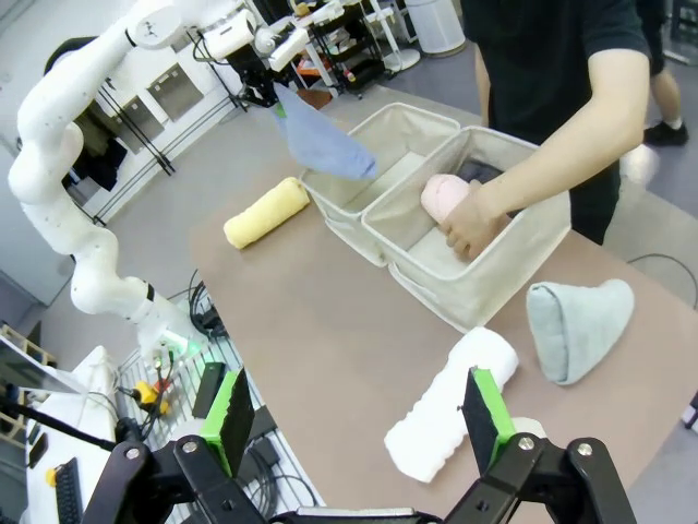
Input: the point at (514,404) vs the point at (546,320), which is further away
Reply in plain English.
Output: the point at (514,404)
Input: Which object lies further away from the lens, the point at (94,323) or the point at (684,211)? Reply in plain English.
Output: That's the point at (94,323).
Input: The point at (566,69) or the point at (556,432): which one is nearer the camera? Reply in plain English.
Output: The point at (556,432) sits closer.
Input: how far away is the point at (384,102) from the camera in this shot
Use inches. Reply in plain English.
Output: It's roughly 112.7 inches from the lens.
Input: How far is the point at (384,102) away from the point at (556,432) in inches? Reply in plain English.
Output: Best guess: 112.4 inches.
